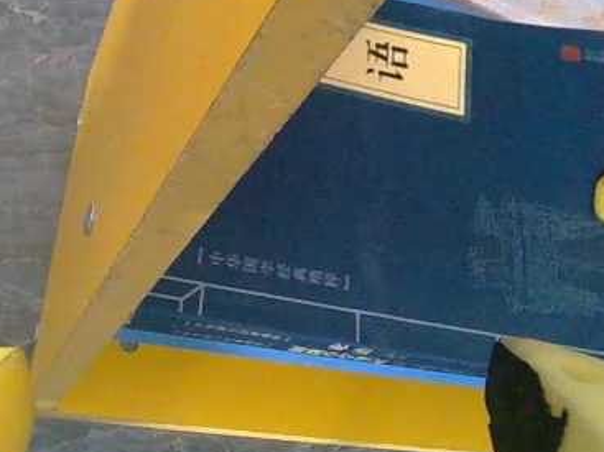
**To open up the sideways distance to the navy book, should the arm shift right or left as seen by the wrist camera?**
Left.

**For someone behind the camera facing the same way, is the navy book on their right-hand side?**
Yes.

